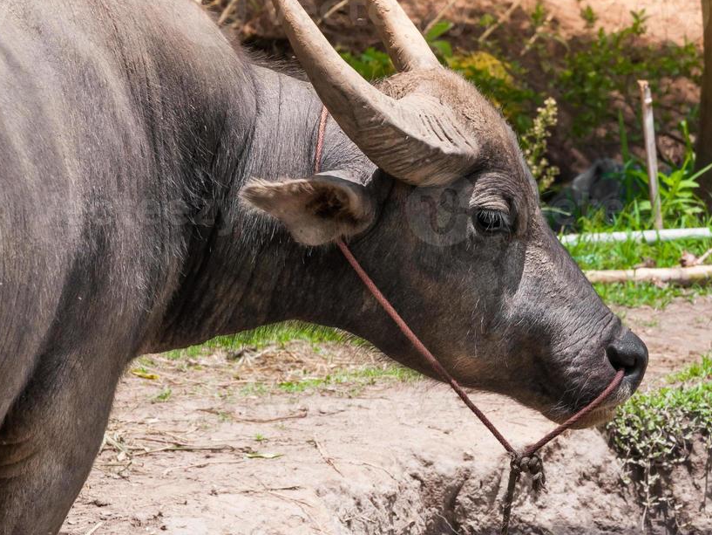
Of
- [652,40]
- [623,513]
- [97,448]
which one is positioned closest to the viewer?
[97,448]

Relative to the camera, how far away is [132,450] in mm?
10470

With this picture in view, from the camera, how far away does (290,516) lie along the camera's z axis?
919 cm

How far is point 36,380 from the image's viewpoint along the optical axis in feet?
18.1

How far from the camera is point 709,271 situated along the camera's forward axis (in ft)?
50.7

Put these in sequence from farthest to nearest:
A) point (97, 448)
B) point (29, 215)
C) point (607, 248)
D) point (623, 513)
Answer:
point (607, 248), point (623, 513), point (97, 448), point (29, 215)

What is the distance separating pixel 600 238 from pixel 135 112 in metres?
10.5

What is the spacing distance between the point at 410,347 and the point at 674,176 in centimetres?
1077

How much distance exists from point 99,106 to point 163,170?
0.54m

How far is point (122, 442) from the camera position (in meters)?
10.6

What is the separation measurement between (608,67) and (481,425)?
10.0m

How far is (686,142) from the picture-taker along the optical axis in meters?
18.9

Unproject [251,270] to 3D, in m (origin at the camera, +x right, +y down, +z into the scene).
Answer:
(-0.27, 0.01, 6.83)

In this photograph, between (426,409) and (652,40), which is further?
(652,40)

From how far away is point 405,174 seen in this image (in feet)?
21.0

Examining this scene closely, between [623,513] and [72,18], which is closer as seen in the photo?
[72,18]

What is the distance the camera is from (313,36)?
5881 millimetres

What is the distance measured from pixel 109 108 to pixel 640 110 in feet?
49.1

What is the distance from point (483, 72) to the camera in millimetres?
18163

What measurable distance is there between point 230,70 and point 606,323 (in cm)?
121

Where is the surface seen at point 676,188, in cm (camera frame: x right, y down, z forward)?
(210, -51, 1734)

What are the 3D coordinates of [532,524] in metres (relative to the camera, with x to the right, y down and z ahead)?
(0.73, 1.05, 10.87)
